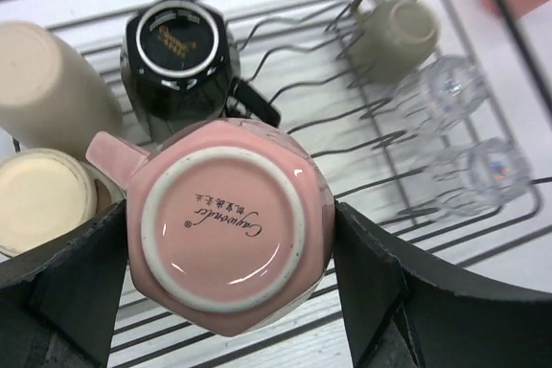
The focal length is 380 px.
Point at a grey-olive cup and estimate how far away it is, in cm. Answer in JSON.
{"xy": [399, 32], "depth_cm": 30.2}
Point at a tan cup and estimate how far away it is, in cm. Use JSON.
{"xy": [34, 80], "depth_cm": 20.6}
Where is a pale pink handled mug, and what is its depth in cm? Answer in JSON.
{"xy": [226, 223], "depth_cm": 11.1}
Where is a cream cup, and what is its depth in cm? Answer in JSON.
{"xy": [34, 199], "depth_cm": 21.1}
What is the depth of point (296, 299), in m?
0.110
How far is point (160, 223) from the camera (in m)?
0.110
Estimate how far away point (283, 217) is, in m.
0.110
